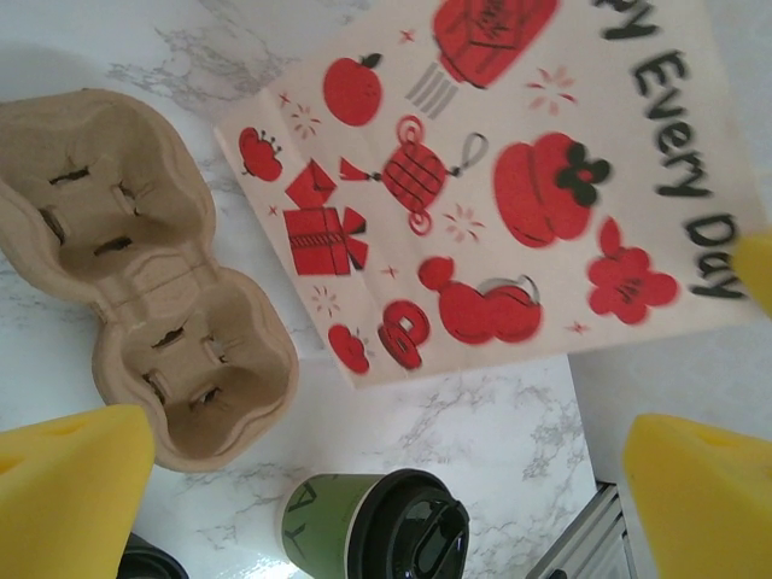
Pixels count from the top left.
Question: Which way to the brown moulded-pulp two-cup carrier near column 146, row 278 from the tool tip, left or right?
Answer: left

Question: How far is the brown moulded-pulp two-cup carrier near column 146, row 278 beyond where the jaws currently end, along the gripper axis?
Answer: approx. 150 mm

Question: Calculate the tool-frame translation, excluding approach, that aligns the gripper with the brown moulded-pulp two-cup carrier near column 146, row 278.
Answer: 131 mm left, then 46 mm down

